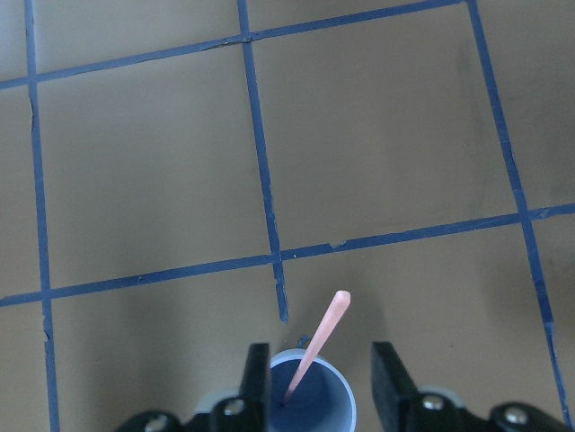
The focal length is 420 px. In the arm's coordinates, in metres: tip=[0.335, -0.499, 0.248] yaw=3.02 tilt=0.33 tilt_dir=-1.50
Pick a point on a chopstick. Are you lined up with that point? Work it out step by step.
Chopstick: at (320, 341)
Spot straight below the gripper: (320, 344)
Gap right in the image ≈ 0.000 m
Gap up in the image ≈ 0.001 m
Image right, in the arm's axes = (cos(yaw), sin(yaw)) = (cos(3.02), sin(3.02)) = (-0.993, 0.121)
Image up, in the arm's axes = (-sin(yaw), cos(yaw)) = (-0.121, -0.993)
Move = gap right · image right + gap up · image up = 0.000 · (-0.993, 0.121) + 0.001 · (-0.121, -0.993) = (0.000, -0.001) m
New position = tip + move = (0.335, -0.499) + (0.000, -0.001) = (0.335, -0.500) m
Length of the move = √(0.000² + (-0.001)²) = 0.001 m
Lined up (within 0.02 m)? 0.001 < 0.02, so yes
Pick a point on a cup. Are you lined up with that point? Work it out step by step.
Cup: at (310, 405)
Spot straight below the gripper: (320, 344)
Gap right in the image ≈ -0.013 m
Gap up in the image ≈ -0.066 m
Image right, in the arm's axes = (cos(yaw), sin(yaw)) = (cos(3.02), sin(3.02)) = (-0.993, 0.121)
Image up, in the arm's axes = (-sin(yaw), cos(yaw)) = (-0.121, -0.993)
Move = gap right · image right + gap up · image up = -0.013 · (-0.993, 0.121) + (-0.066) · (-0.121, -0.993) = (0.021, 0.064) m
New position = tip + move = (0.335, -0.499) + (0.021, 0.064) = (0.356, -0.435) m
Length of the move = √(0.021² + 0.064²) = 0.067 m
Lined up (within 0.02 m)? 0.067 ≥ 0.02, so no
